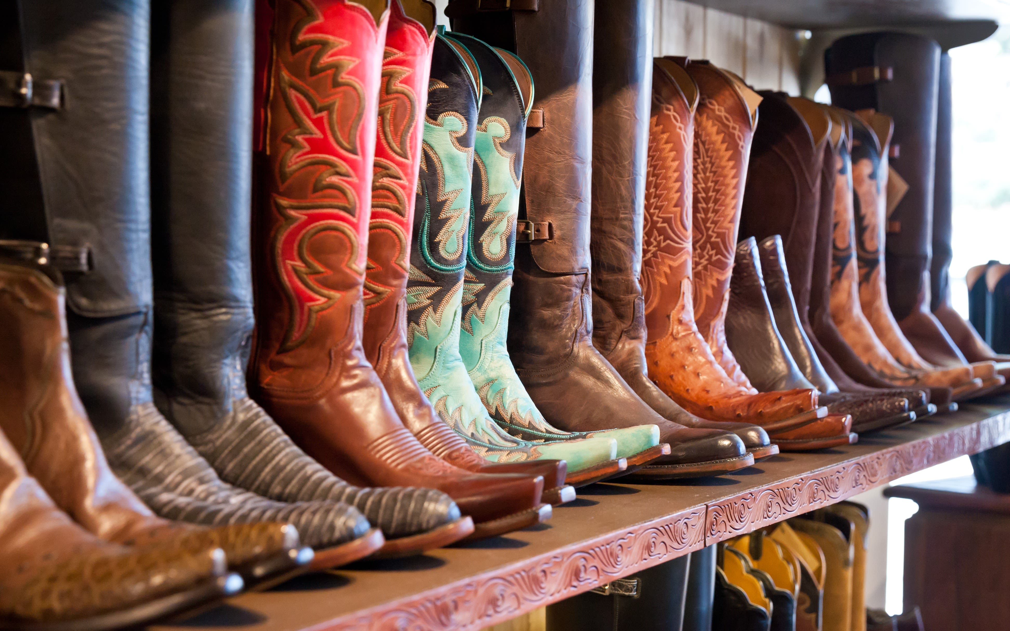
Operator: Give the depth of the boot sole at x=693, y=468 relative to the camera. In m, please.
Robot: 1.213
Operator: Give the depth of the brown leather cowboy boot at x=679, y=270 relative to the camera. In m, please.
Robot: 1.448
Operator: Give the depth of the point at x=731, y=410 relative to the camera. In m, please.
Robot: 1.416
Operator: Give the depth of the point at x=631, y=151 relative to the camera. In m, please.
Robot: 1.372
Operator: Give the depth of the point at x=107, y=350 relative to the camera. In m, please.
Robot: 0.936
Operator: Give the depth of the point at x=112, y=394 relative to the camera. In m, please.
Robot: 0.938
